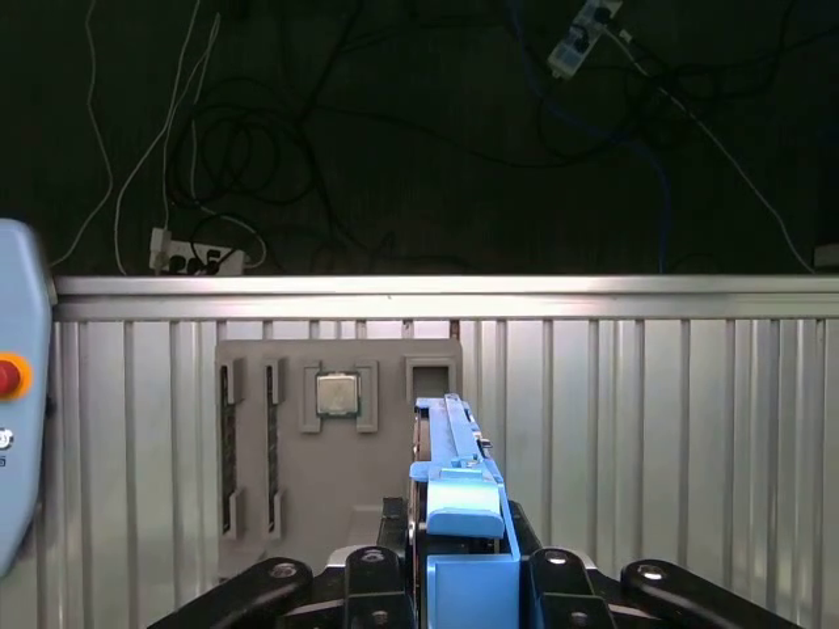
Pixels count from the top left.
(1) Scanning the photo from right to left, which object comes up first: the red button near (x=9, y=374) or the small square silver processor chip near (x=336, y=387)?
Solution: the small square silver processor chip
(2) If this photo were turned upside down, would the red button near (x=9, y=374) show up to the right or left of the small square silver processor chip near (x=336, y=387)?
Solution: right
